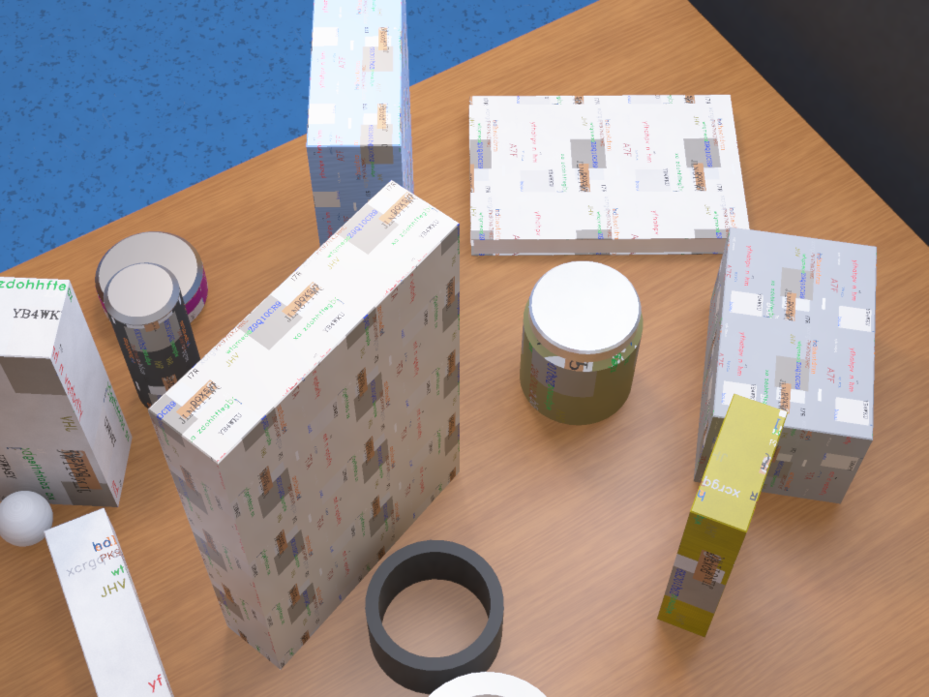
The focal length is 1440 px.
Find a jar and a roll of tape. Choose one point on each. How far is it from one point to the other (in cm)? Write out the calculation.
Jar: pixel (580, 343), depth ≈ 101.5 cm
Roll of tape: pixel (425, 568), depth ≈ 101.3 cm
Offset across the image ≈ 19.3 cm
Depth offset = 101.5 − 101.3 = 0.2 cm
Distance = √(offset across the image² + depth offset²) = √(19.3² + 0.2²) = 19.3 cm
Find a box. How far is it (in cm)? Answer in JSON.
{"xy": [322, 422], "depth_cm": 81.6}
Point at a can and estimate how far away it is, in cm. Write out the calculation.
Position in the image: (151, 327)
Opposite edges: (119, 344), (188, 318)
Span in the image = √((188 − 119)² + (344 − 318)²) = 74 px
Physical span ≈ 5.2 cm
Distance from the camera = focal length × physical span / span in the image = 1440 × 5.2 / 74 = 101.2 cm
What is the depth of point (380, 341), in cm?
81.9
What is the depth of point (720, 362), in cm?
101.2
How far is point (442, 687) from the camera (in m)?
0.939
